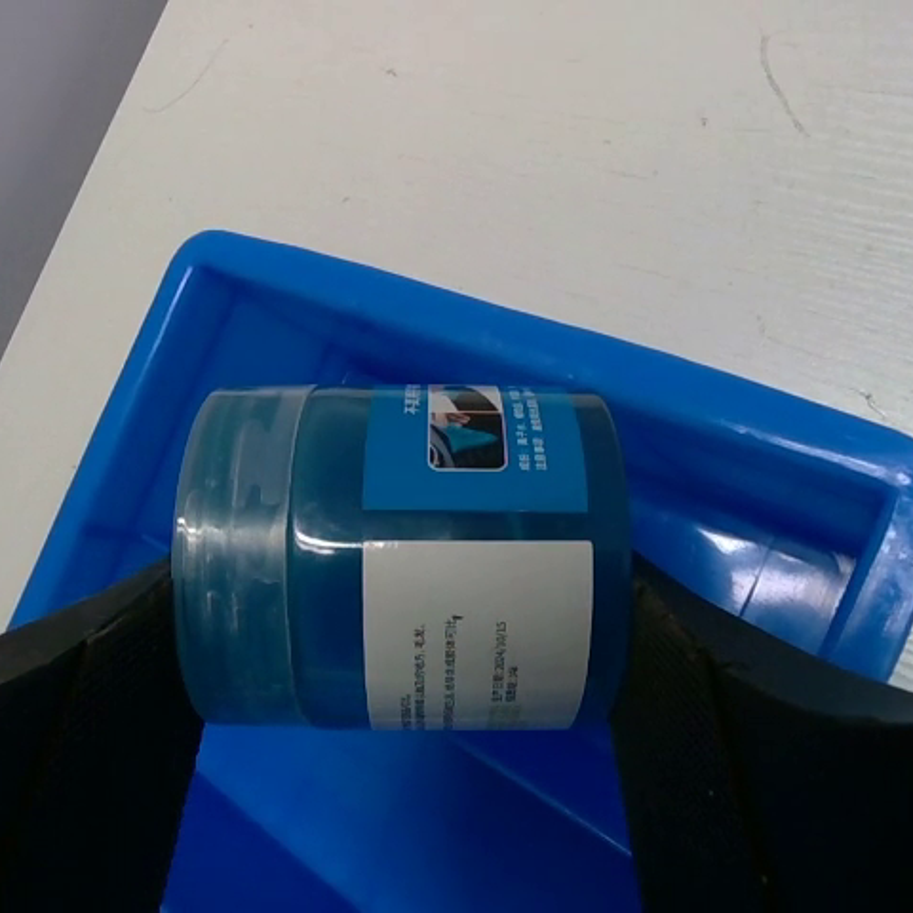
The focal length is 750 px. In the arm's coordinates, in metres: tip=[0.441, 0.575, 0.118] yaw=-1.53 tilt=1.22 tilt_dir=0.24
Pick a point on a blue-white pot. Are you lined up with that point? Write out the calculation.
Blue-white pot: at (396, 485)
Going straight down, the gripper lands at: (412, 550)
Gap right in the image ≈ 0.020 m (measured in the arm's xy plane; from this camera angle, the point appears left of the landing spot)
Gap up in the image ≈ 0.001 m
Image right, in the arm's axes = (cos(yaw), sin(yaw)) = (cos(-1.53), sin(-1.53)) = (0.041, -0.999)
Image up, in the arm's axes = (-sin(yaw), cos(yaw)) = (0.999, 0.041)
Move = gap right · image right + gap up · image up = 0.020 · (0.041, -0.999) + 0.001 · (0.999, 0.041) = (0.002, -0.020) m
Goal = tip + move = (0.441, 0.575) + (0.002, -0.020) = (0.443, 0.555) m
Distance to move = √(0.002² + (-0.020)²) = 0.02010 m
Lined up (within 0.02 m)? 0.02010 ≥ 0.02, so no
